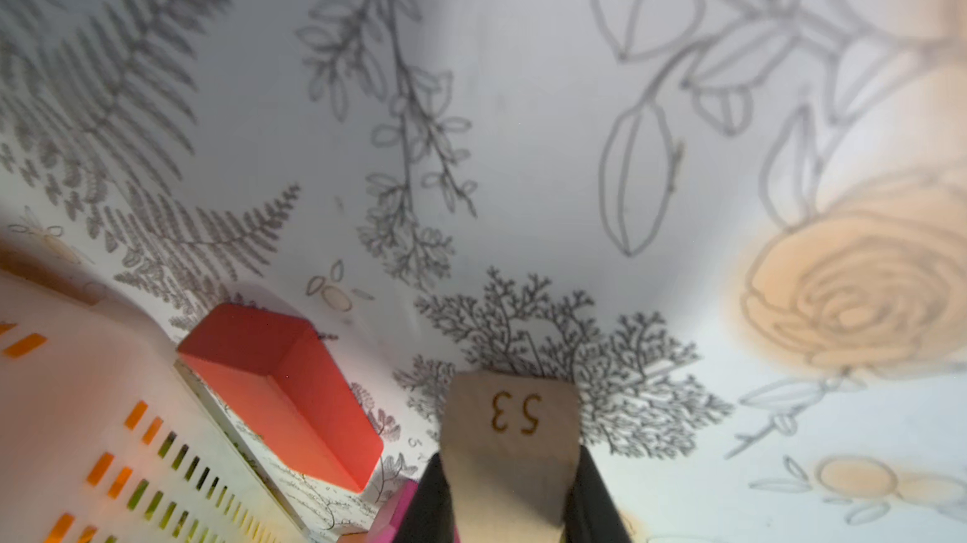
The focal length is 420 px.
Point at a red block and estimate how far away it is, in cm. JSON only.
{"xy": [281, 382], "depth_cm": 9.6}
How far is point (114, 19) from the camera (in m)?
0.06
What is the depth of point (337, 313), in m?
0.10
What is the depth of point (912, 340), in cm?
5.5
